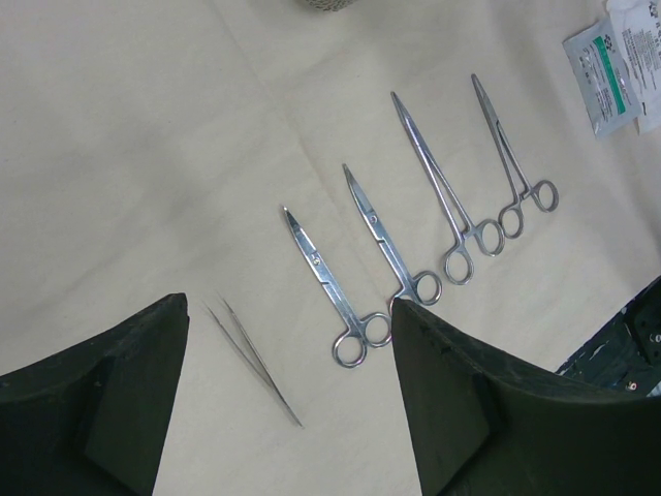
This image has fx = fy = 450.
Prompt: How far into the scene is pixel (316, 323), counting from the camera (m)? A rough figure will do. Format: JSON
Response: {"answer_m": 0.33}

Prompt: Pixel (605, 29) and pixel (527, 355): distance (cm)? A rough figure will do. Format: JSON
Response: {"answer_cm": 30}

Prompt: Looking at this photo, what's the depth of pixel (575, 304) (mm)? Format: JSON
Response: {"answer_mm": 436}

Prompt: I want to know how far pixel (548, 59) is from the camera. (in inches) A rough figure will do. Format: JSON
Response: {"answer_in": 15}

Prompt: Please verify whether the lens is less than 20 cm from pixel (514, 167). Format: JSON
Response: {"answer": false}

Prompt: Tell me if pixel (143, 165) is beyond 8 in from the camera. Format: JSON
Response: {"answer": true}

